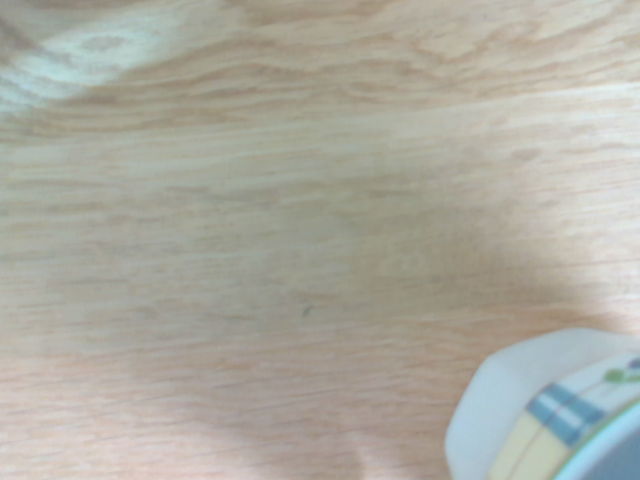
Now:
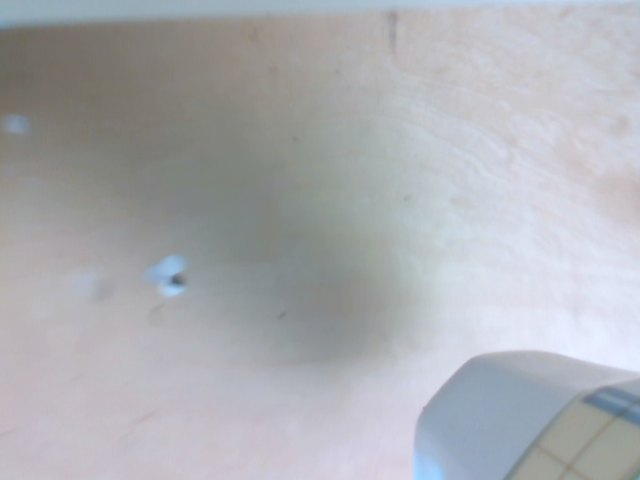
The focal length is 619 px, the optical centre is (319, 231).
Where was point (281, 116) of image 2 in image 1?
out of view
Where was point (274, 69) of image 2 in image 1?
out of view
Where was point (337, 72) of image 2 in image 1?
out of view
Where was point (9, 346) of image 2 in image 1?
out of view
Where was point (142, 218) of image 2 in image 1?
out of view
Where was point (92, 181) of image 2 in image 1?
out of view
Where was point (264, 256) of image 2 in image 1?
out of view
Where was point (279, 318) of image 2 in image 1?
out of view
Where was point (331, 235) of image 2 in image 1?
out of view
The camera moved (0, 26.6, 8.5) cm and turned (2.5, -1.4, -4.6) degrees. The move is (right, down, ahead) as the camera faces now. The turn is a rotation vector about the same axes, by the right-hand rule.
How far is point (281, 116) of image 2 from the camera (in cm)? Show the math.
Match in image 1: out of view, so can't triangulate
Depth: about 26.5 cm
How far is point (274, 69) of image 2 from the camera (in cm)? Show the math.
Match in image 1: out of view, so can't triangulate
Depth: about 26.2 cm
